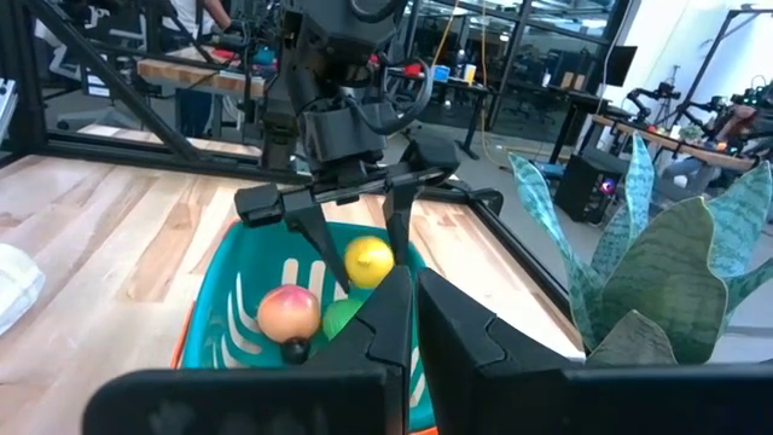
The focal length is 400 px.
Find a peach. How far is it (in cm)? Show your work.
Position in the image: (288, 315)
Opposite edges: (257, 314), (319, 314)
Size in the image = 319 − 257 = 62 px
Real size ≈ 6.5 cm
Depth = focal length × real size ÷ size in the image = 400 × 6.5 ÷ 62 = 41.9 cm
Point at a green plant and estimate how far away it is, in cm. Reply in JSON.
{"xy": [654, 266], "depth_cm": 22.9}
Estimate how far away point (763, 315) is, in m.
2.37
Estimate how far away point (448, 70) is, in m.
3.57
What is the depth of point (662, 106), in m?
3.47
